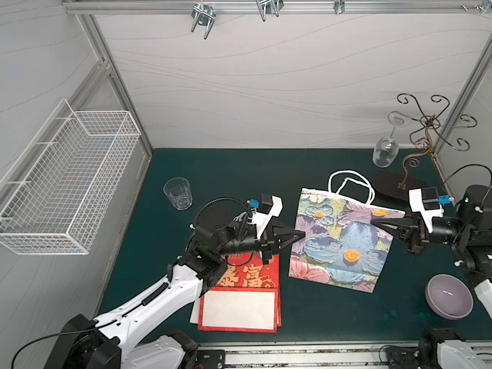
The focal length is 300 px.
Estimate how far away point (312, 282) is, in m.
0.74
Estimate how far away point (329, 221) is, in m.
0.65
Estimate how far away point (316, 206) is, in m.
0.63
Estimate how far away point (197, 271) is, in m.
0.58
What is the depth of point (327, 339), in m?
0.80
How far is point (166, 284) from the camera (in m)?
0.52
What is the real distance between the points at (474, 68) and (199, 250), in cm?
101.9
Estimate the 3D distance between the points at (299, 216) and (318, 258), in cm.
13.1
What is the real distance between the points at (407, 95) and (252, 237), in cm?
64.5
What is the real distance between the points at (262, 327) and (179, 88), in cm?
79.9
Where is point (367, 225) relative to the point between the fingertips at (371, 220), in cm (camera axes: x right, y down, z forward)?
-0.3, 1.2, 1.7
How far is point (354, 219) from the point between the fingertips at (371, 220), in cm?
3.4
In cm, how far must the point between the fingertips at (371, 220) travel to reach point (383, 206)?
4.9
